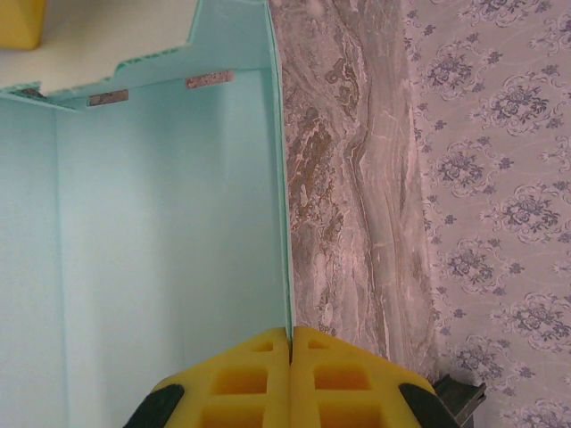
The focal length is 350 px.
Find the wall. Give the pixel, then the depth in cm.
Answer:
[482,178], 39.5 cm

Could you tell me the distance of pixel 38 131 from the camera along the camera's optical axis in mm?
145

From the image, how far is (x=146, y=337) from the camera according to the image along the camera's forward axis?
0.153 metres

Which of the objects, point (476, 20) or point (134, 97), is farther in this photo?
point (476, 20)

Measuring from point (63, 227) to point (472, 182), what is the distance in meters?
0.404

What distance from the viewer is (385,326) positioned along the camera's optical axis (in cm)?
33.0

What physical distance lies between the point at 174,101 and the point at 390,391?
138mm

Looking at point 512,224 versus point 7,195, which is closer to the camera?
point 7,195

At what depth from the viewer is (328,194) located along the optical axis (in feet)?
0.920

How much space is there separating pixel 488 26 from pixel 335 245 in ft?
1.008

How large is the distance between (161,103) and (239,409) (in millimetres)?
133

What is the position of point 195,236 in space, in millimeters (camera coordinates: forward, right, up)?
(150, -39, -10)

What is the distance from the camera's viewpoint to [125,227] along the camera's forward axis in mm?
155

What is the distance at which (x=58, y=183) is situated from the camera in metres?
0.151

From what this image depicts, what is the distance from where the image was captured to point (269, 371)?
0.228ft

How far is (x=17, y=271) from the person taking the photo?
0.134 meters

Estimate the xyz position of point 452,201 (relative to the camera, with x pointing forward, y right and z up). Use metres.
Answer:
(0.419, 0.201, 0.015)

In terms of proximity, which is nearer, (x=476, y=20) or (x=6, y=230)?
(x=6, y=230)
